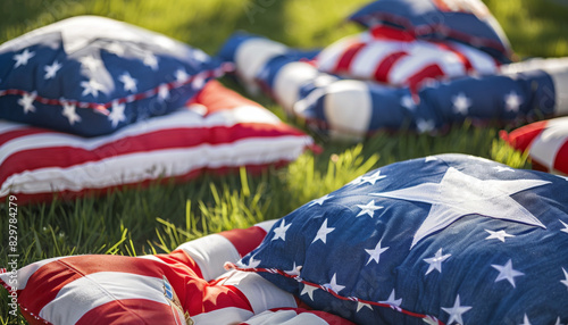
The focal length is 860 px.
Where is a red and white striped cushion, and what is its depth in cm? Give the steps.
Pixel: (401, 58)
Edges: (319, 56), (497, 63)
Size in pixels = sqrt((497 - 319)^2 + (63 - 56)^2) = 178 px
Actual size ≈ 38.0 cm
Distance = focal length * actual size / size in pixels = 860 * 38.0 / 178 = 183.6 cm
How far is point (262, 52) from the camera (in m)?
2.029
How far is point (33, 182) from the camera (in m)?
1.284
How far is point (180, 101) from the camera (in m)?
1.490
